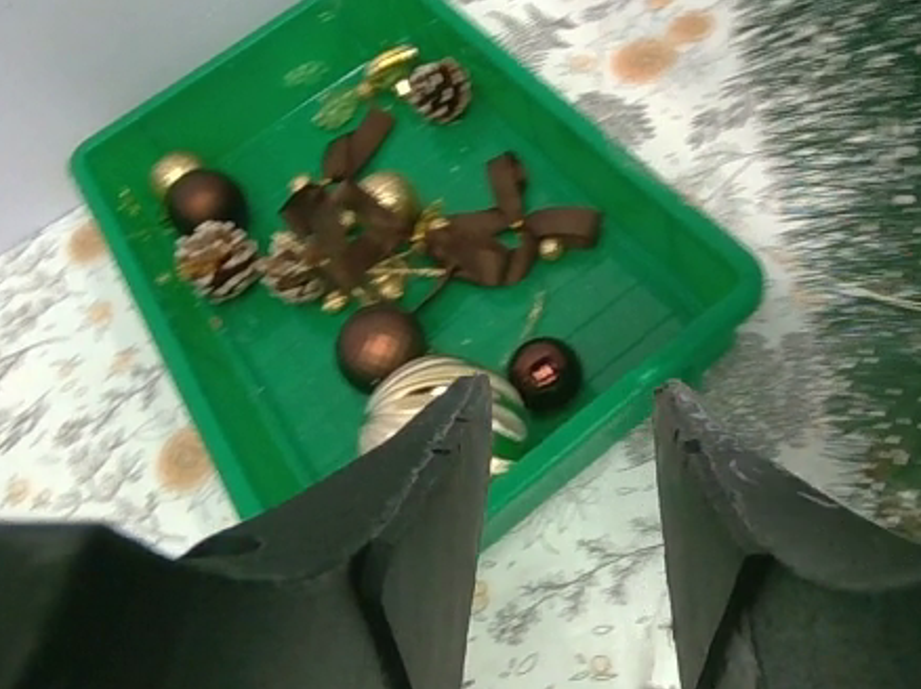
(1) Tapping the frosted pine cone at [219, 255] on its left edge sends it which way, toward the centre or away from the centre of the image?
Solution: toward the centre
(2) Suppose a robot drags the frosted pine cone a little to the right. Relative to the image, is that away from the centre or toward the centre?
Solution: toward the centre
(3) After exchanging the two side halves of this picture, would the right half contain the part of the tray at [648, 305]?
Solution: no
